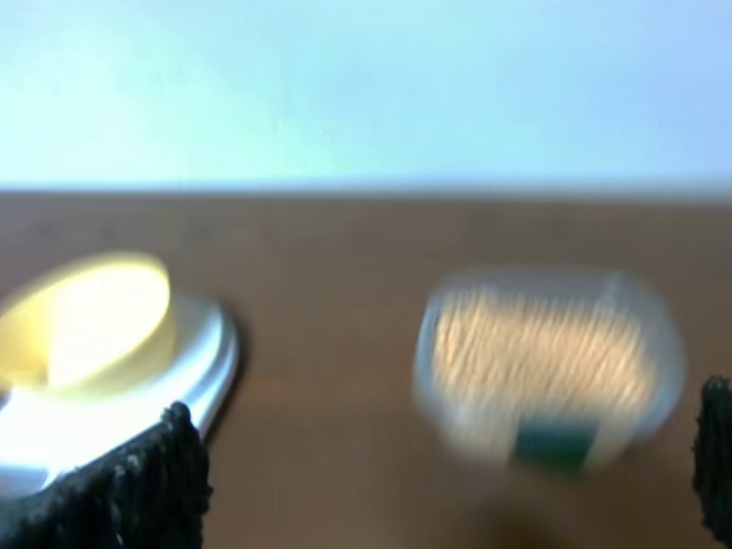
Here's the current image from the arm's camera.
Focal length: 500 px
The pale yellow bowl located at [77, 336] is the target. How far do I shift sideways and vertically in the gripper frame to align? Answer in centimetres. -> left by 27.4, down by 12.8
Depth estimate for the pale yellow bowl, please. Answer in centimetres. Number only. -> 37.2
